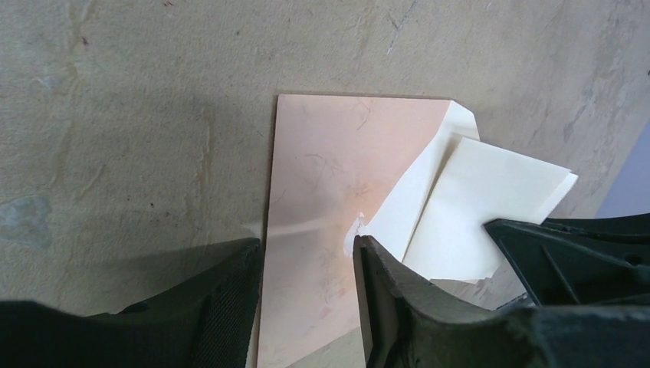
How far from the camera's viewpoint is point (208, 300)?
0.255ft

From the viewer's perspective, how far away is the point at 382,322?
86 mm

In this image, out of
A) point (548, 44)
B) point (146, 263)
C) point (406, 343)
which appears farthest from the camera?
point (548, 44)

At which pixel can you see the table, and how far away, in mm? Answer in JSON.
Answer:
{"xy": [138, 115], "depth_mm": 101}

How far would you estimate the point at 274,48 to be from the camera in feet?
0.387

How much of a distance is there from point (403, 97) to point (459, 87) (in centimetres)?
4.9

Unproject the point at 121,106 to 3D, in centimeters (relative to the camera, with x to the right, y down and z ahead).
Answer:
(-6.2, -2.4, 9.7)

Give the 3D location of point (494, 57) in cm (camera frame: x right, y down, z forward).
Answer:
(10.2, -8.0, 20.3)

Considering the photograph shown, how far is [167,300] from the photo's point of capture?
7.7 cm

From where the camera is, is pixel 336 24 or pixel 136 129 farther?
pixel 336 24

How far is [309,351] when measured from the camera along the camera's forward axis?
209 millimetres

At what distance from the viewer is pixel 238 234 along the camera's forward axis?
0.464 ft

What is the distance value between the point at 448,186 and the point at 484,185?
0.021 metres

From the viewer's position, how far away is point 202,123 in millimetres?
114

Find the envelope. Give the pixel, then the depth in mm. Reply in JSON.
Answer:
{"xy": [329, 152], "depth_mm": 153}

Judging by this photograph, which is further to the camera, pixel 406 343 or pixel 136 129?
pixel 136 129

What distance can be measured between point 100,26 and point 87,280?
0.082 metres

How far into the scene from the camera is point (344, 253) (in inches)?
7.46

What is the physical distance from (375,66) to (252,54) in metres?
0.059
